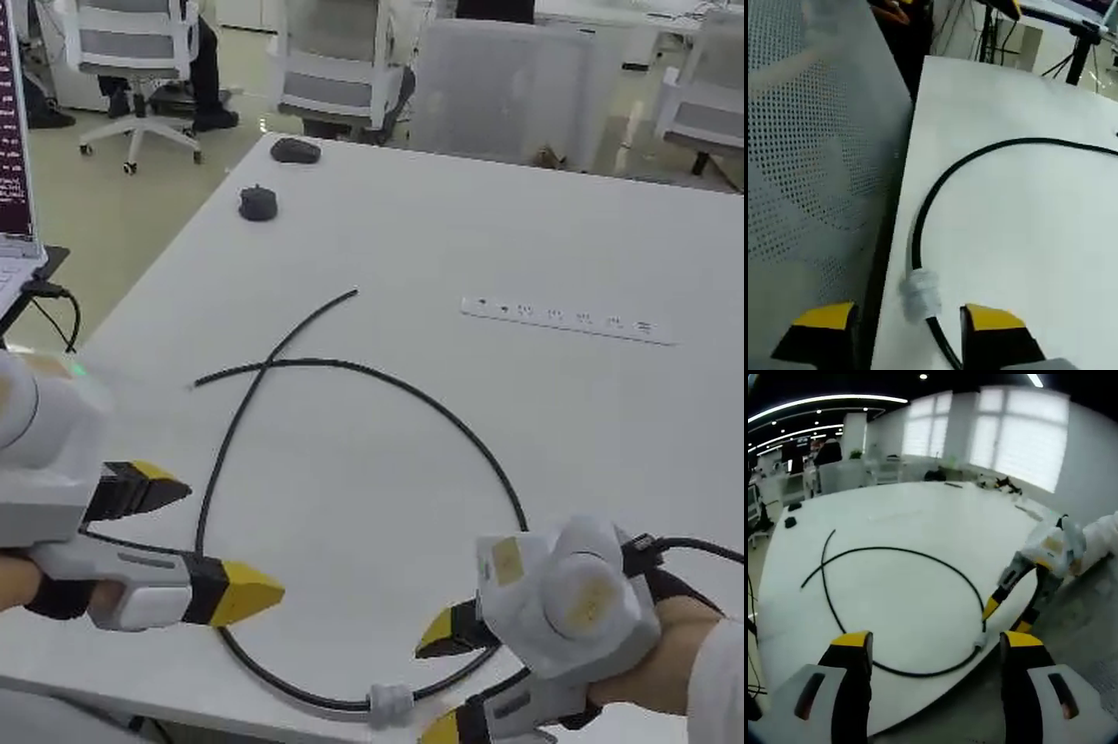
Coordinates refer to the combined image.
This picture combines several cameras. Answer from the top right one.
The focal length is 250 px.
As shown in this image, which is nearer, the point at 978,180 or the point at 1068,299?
the point at 1068,299

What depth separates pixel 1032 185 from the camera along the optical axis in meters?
0.232

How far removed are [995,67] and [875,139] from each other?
301 mm

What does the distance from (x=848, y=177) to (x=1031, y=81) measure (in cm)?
36.5

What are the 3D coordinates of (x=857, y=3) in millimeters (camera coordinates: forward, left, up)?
(203, 74, 195)

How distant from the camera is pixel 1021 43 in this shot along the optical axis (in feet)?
6.459

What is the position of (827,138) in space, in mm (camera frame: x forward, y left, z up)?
(177, 80, 37)

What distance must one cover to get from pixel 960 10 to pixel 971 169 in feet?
5.515

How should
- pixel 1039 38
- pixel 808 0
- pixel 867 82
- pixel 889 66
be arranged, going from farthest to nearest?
pixel 1039 38
pixel 889 66
pixel 867 82
pixel 808 0

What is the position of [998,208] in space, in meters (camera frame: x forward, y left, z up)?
(0.211, -0.057, -0.020)

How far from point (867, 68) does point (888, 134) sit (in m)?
0.074

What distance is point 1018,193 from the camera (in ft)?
0.735

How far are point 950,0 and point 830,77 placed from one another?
167.2 centimetres

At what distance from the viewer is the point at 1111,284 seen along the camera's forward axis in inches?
6.67

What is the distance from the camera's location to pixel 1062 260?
183mm

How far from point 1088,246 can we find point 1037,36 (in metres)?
2.107

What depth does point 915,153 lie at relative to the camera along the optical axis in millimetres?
242

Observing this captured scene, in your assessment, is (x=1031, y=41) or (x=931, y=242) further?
(x=1031, y=41)

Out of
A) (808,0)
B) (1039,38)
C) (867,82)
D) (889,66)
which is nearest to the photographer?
(808,0)

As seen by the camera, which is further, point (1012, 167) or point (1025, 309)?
point (1012, 167)

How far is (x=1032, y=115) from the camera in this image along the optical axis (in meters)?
0.319

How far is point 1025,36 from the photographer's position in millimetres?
1885

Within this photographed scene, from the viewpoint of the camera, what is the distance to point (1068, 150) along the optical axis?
0.915 feet
